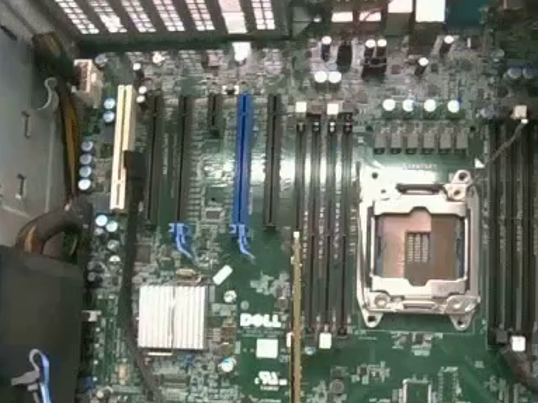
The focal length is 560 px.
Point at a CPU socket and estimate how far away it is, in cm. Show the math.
Location: (420, 245)
Edge pixels: (418, 314), (420, 172)
Size in pixels = sqrt((420 - 418)^2 + (314 - 172)^2) = 142 px
True size: about 9.3 cm
Distance from the camera = focal length * true size / size in pixels = 560 * 9.3 / 142 = 36.7 cm
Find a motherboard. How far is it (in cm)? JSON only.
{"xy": [395, 163], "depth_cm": 36.4}
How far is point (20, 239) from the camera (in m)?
0.316
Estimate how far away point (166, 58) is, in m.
0.389
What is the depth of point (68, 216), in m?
0.323
